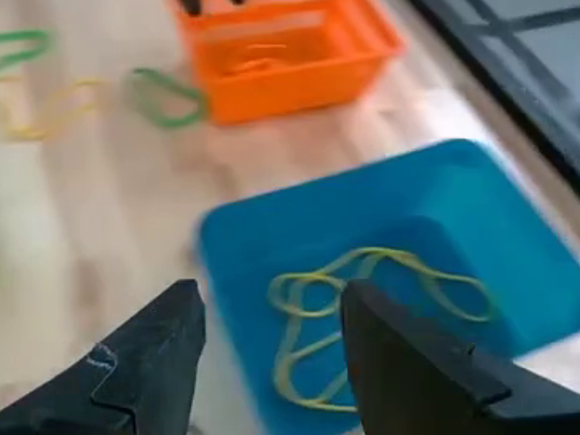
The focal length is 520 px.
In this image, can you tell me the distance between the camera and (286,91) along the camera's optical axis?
0.38 m

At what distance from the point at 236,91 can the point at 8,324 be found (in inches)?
8.28

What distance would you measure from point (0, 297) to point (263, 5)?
11.84 inches

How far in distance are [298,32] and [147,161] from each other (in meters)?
0.18

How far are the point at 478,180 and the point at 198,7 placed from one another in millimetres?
194

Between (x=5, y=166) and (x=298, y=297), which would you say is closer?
(x=298, y=297)

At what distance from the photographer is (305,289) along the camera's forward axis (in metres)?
0.32

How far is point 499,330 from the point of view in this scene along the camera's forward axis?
1.070 ft

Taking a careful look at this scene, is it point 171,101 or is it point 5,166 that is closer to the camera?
point 5,166

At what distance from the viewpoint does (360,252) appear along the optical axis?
342mm

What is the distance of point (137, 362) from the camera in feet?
0.22

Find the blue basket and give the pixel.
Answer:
(408, 293)

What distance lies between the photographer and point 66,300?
0.993 ft

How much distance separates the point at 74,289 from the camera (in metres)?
0.31

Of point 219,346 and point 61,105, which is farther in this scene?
point 61,105

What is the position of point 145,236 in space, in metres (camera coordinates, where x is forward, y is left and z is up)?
(0.334, 0.095, -0.013)

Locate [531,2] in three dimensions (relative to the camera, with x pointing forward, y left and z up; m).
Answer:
(2.039, -0.894, 0.805)

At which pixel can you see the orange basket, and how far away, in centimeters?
[284, 40], 45.1 centimeters

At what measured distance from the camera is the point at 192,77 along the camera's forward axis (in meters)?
0.42
